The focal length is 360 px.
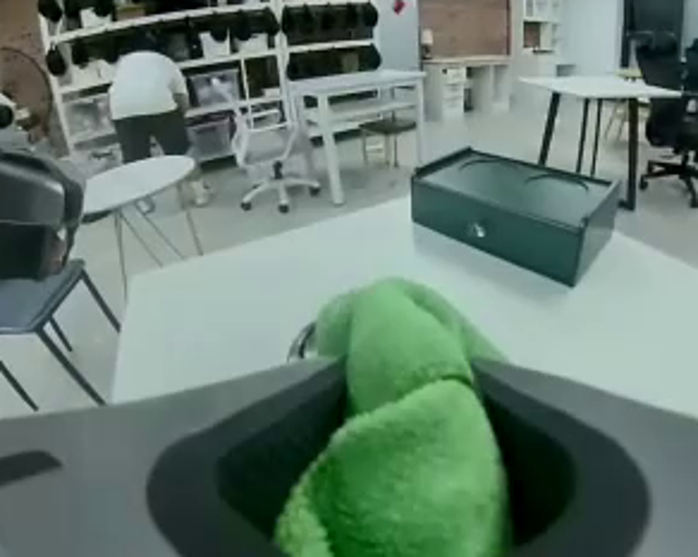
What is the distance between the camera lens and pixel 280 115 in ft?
10.57

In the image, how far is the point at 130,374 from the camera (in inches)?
13.50

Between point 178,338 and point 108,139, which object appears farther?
point 108,139

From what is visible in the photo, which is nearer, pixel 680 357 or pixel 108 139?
pixel 680 357

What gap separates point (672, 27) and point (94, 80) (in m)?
6.73

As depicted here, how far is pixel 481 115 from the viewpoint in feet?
12.88

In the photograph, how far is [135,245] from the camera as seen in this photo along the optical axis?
2.30m

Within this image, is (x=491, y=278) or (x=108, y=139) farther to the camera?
(x=108, y=139)

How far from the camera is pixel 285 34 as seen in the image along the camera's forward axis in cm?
277.9

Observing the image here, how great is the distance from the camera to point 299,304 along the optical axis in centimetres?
40.4

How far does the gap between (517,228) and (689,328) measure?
0.20 metres

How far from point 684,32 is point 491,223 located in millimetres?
5677

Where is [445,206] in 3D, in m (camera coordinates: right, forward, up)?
(0.123, 0.443, 0.088)

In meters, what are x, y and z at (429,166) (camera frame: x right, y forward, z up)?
(0.111, 0.480, 0.155)

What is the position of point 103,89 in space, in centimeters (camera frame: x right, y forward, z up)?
(-222.4, 263.9, 150.0)

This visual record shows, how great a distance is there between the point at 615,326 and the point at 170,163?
1.44 meters

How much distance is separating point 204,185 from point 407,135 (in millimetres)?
1978

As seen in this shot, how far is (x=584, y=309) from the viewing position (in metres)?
0.32

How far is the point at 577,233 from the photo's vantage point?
12.35 inches

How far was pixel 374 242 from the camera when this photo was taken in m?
0.48

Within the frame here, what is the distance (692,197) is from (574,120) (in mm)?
2357

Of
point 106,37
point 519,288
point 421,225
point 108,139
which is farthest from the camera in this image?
point 108,139

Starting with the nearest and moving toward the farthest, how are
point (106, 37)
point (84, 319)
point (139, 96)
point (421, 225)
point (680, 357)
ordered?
point (680, 357) → point (421, 225) → point (84, 319) → point (139, 96) → point (106, 37)
